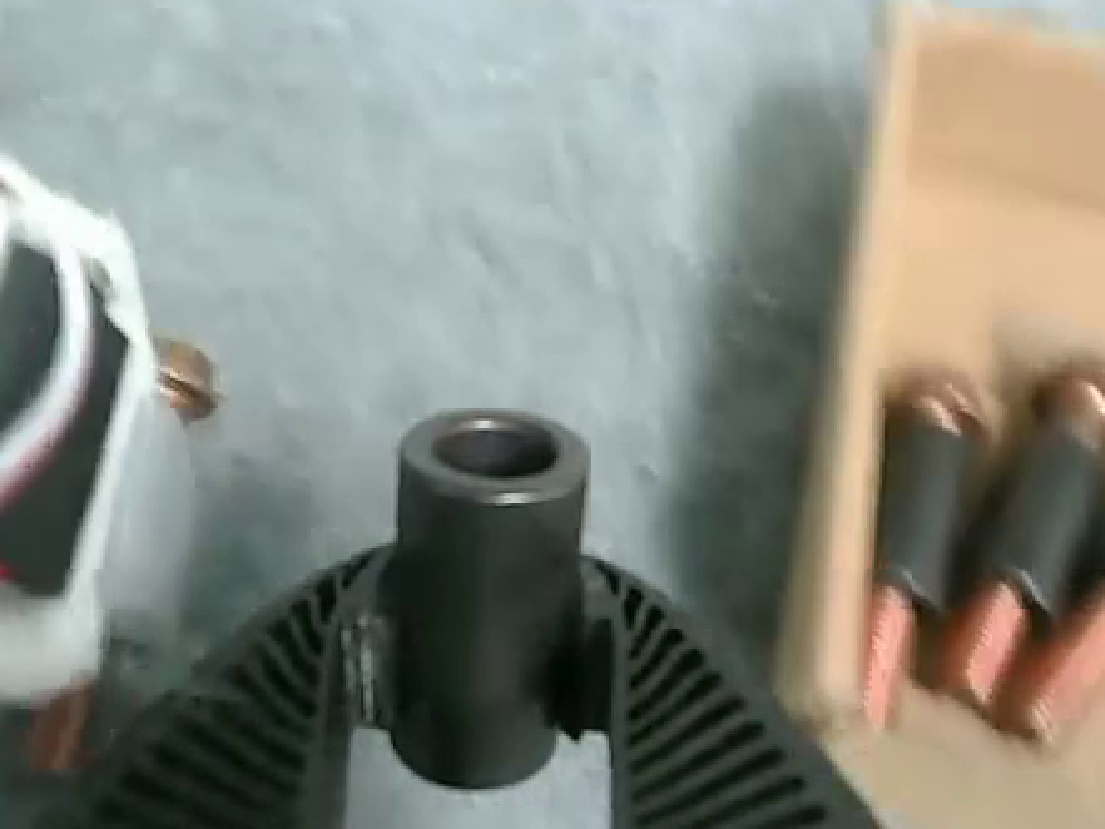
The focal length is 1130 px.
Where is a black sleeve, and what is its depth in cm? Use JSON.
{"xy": [489, 579], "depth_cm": 10.6}
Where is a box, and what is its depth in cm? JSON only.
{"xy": [1013, 144], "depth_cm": 24.7}
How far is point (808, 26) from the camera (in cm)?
29.3
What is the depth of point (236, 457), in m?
0.21
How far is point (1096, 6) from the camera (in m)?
0.30
